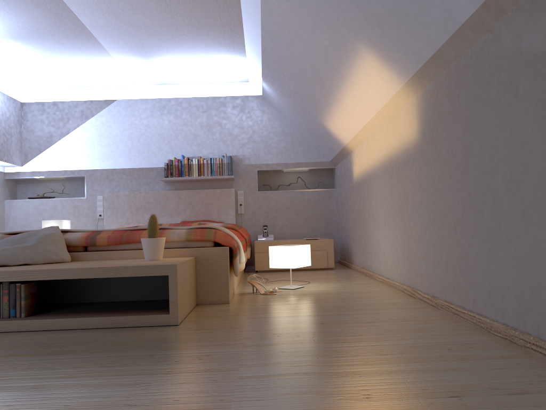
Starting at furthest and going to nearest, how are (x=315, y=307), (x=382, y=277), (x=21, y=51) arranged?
(x=21, y=51), (x=382, y=277), (x=315, y=307)

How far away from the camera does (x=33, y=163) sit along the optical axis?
6.05 m

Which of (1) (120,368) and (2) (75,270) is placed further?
(2) (75,270)

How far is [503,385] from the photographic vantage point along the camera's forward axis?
1.34 metres

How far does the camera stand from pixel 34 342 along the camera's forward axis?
2105 millimetres

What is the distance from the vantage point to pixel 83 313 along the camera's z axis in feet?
8.17

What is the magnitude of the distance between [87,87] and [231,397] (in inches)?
224

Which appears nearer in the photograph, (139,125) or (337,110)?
(337,110)

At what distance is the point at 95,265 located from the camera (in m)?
2.55

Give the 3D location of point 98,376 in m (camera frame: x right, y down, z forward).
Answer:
(-0.58, 0.57, 1.57)

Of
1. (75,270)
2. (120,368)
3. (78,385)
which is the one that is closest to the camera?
(78,385)

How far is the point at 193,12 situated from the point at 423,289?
3.00m

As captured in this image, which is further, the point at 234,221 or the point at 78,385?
the point at 234,221

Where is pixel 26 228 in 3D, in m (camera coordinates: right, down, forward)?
(-3.13, 0.29, 6.01)

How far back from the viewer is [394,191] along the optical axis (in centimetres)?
341

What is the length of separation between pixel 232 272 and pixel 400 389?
2.15m

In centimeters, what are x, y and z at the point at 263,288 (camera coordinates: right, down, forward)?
(-8, 66, 375)

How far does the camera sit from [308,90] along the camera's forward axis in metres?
4.46

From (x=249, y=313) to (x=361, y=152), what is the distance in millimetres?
2385

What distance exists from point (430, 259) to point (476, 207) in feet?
2.25

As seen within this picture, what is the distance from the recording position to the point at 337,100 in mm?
4038

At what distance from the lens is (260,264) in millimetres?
5095

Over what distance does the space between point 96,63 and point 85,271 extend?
3649 mm
